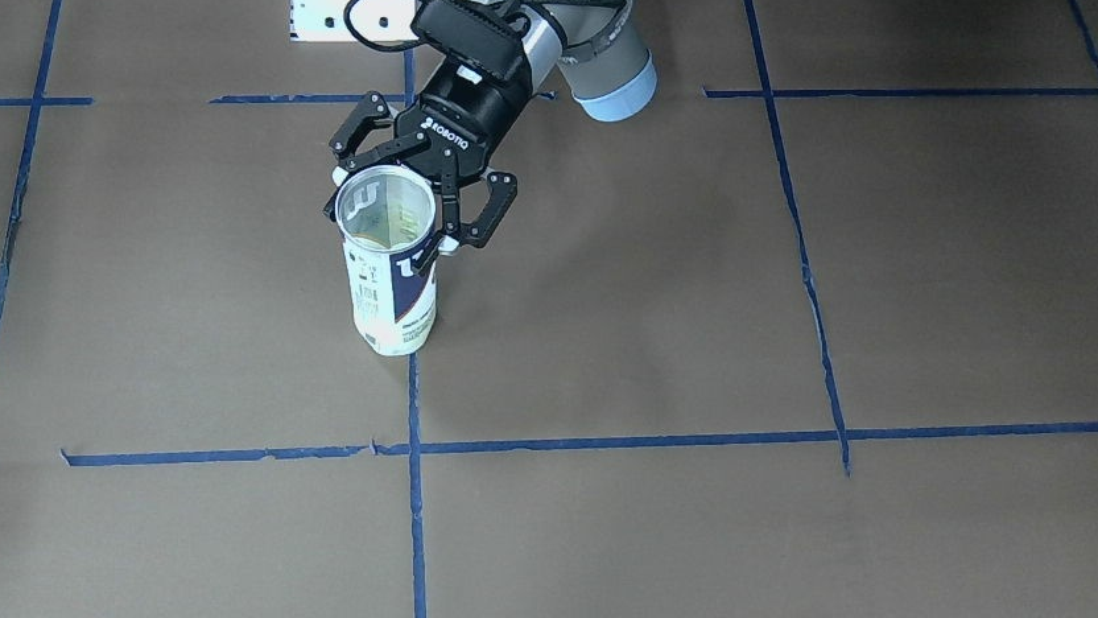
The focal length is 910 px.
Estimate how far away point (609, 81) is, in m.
0.799
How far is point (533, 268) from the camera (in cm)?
92.0
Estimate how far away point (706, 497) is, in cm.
82.9
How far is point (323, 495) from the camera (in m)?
0.814
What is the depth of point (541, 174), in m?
0.962
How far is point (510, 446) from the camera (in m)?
0.839
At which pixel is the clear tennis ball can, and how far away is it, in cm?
(386, 213), 76.0 cm
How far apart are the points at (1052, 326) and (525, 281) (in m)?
0.534
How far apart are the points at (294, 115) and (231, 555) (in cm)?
46.7
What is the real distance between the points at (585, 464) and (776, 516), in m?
0.177
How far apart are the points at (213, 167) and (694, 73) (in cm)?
53.8
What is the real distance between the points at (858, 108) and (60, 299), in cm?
86.8
